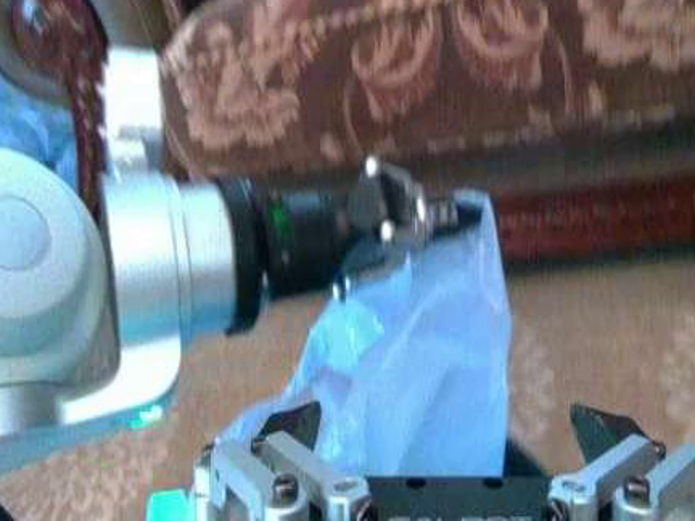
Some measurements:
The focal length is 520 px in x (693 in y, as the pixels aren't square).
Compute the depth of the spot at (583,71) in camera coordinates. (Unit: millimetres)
The depth is 697 mm.
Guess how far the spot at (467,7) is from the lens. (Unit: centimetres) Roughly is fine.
It's 72 cm away.
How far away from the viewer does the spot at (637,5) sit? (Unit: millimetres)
It's 663 mm away.
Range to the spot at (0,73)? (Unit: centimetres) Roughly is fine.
Approximately 95 cm.
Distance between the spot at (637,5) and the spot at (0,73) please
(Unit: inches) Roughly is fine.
About 40 in, straight-line.
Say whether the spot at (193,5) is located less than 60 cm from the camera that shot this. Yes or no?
no
